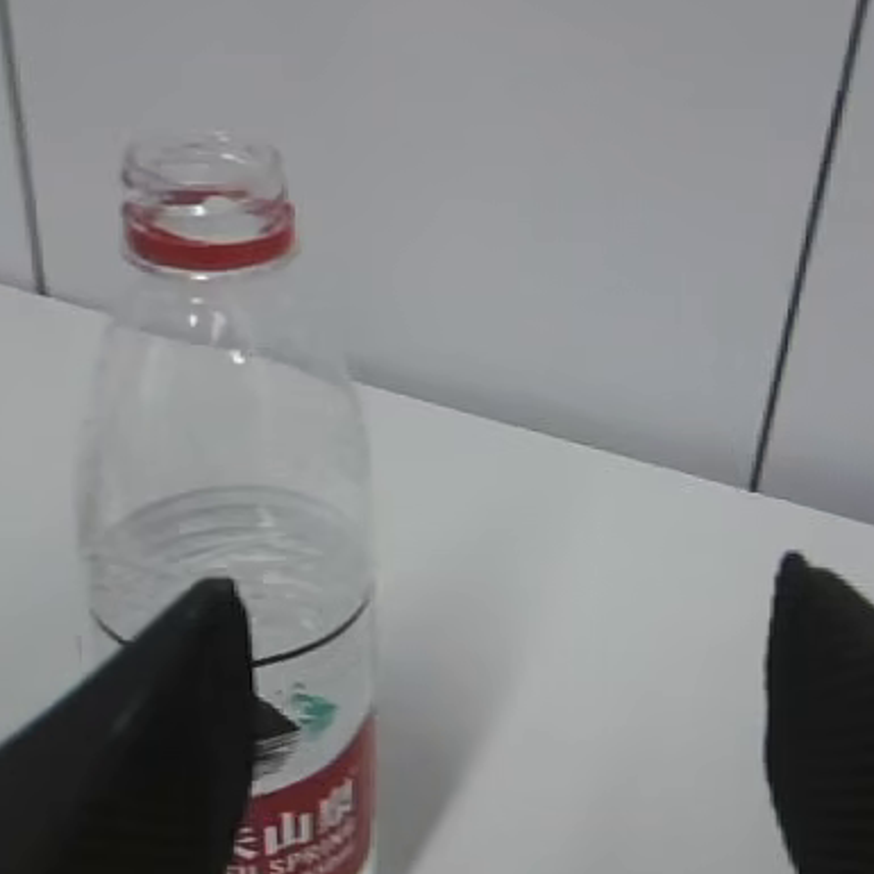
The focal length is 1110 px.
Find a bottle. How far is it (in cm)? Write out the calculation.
Pixel: (223, 466)
Edge pixels: (88, 572), (371, 560)
Apparent size = sqrt((371 - 88)**2 + (572 - 560)**2) = 283 px
Physical size ~ 6.2 cm
Depth = focal length * physical size / apparent size = 1110 * 6.2 / 283 = 24.3 cm
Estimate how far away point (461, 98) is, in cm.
49.7
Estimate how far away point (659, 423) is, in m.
0.544
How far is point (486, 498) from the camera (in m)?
0.502
